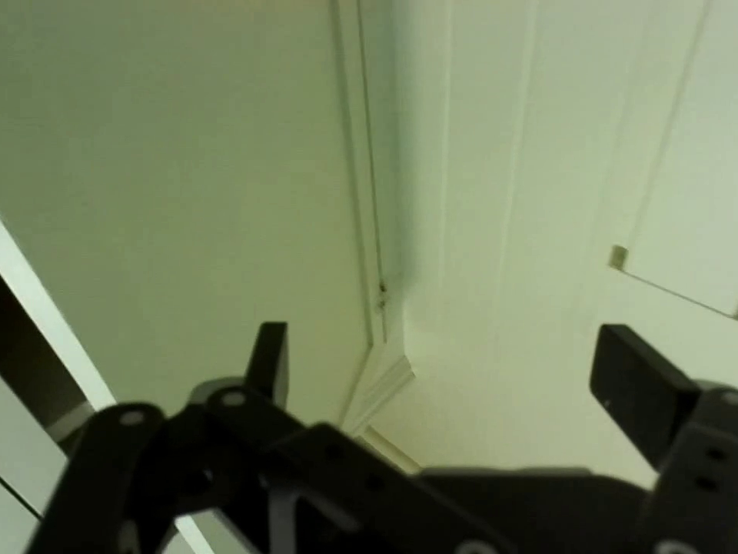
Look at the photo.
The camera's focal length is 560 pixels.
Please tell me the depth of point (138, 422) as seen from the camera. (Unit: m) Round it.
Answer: ~0.10 m
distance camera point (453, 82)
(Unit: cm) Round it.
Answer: ~54 cm
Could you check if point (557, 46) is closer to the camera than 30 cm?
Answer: nope
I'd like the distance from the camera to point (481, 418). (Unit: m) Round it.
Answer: ~0.81 m
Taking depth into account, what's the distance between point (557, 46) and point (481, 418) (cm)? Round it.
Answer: ~52 cm
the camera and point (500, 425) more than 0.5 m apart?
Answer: yep
